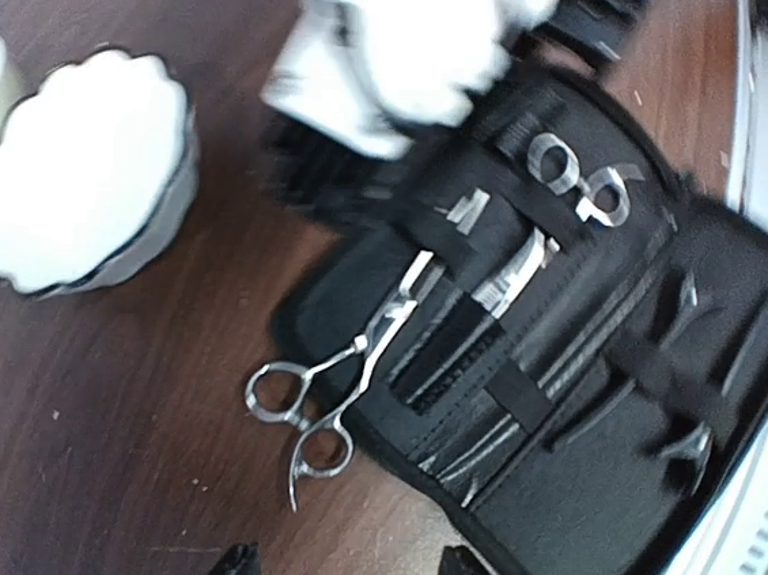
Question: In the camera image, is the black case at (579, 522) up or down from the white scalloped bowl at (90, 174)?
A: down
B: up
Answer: A

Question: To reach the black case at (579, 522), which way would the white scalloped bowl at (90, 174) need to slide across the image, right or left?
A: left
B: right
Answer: B

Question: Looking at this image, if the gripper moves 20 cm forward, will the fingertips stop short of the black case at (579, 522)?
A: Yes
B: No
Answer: B

